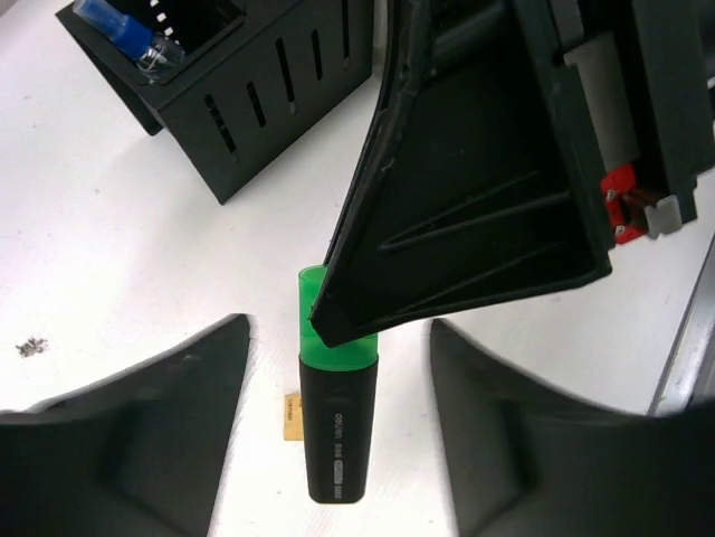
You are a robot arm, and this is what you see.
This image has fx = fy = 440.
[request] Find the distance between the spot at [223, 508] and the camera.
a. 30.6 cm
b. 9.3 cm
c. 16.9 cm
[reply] a
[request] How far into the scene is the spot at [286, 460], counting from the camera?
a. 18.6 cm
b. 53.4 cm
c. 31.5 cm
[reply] c
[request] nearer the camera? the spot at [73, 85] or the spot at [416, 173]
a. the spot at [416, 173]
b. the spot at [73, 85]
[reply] a
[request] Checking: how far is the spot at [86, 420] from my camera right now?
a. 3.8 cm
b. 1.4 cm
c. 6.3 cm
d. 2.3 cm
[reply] c
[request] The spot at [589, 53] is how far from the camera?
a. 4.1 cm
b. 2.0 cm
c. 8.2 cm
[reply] c
